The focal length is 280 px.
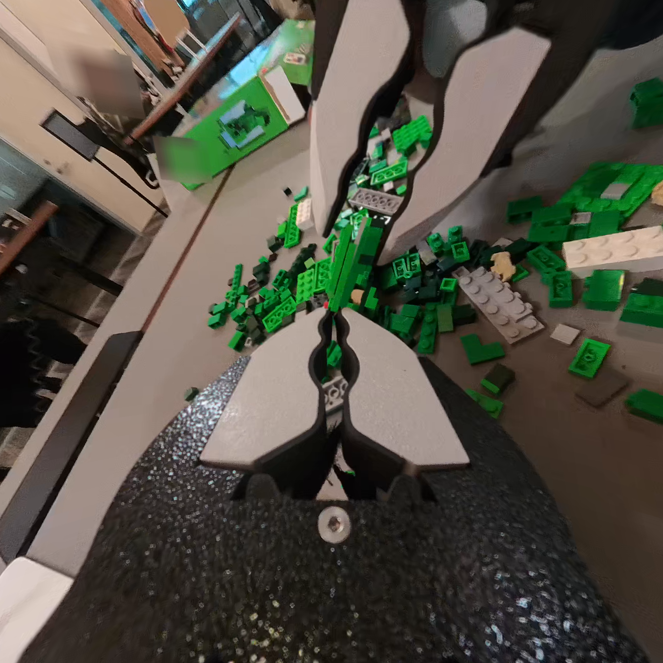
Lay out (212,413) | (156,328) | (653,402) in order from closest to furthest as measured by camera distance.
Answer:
(212,413)
(653,402)
(156,328)

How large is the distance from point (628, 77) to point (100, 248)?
445.6cm

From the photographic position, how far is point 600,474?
10.0 cm

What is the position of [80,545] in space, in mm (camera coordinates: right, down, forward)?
(-205, 175, 227)

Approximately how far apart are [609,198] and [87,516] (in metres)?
0.427

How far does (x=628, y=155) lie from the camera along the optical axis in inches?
5.85

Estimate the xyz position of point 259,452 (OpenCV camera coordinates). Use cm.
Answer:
(-1.7, 2.9, 6.5)

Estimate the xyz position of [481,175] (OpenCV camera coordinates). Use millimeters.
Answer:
(60, -63, 112)

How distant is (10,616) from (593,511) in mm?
406

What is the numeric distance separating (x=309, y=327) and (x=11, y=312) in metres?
1.627

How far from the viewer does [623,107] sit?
163 millimetres

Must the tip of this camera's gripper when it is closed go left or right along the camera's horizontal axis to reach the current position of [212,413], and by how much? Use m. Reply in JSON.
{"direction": "left", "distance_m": 0.032}

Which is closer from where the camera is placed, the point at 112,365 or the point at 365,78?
the point at 365,78

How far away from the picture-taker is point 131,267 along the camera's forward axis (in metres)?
3.132

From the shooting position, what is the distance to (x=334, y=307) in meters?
0.122

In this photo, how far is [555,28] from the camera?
90 millimetres

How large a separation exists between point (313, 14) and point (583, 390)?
2004mm

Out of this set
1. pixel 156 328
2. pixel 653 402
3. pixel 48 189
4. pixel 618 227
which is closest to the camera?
pixel 653 402

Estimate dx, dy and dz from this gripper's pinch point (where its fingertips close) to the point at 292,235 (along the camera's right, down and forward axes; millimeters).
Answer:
(-39, -87, 133)

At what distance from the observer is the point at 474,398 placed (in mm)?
127

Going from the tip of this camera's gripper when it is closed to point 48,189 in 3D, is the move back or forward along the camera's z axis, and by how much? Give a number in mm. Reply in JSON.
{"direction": "forward", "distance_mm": 2801}

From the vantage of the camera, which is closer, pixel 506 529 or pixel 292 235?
pixel 506 529

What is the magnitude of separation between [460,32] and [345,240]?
90 millimetres

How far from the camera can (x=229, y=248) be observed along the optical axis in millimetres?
352

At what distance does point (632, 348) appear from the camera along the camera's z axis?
0.365 ft

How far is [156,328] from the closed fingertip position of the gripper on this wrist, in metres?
0.299
